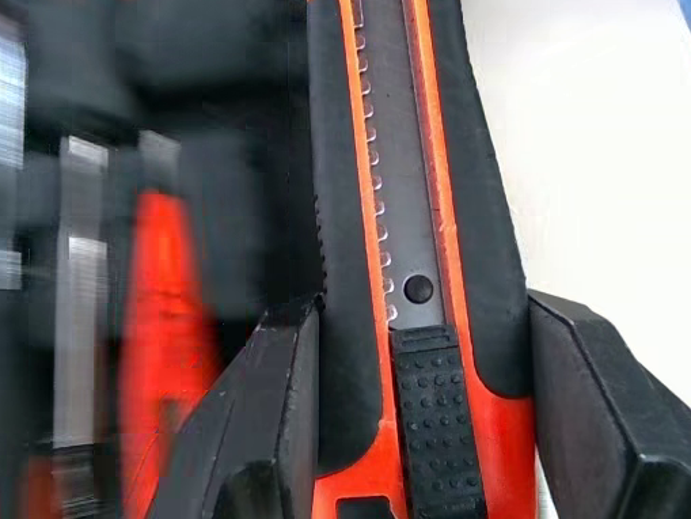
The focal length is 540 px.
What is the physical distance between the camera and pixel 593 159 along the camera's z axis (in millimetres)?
159

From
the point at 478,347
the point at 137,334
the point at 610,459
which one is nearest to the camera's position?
the point at 610,459

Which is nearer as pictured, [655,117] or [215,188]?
[215,188]

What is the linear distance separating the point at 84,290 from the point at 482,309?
9.0 centimetres

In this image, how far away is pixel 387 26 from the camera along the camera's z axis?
112mm

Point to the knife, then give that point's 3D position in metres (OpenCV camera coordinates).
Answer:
[409, 226], at (0.012, -0.006, 0.099)

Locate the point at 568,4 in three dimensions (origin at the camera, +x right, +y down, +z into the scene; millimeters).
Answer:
(76, -87, 181)

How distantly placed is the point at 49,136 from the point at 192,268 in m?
0.054

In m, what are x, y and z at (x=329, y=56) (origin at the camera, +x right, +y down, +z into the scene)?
(-0.003, -0.041, 0.111)

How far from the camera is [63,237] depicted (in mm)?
130

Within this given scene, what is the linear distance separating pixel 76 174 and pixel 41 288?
0.095 ft

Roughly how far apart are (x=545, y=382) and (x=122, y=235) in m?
0.098

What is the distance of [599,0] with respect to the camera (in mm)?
182

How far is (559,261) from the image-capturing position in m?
0.147

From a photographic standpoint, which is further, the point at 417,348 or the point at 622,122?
the point at 622,122

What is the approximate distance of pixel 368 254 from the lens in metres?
0.096

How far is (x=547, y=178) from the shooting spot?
0.157 metres

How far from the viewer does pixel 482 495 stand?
0.268 feet
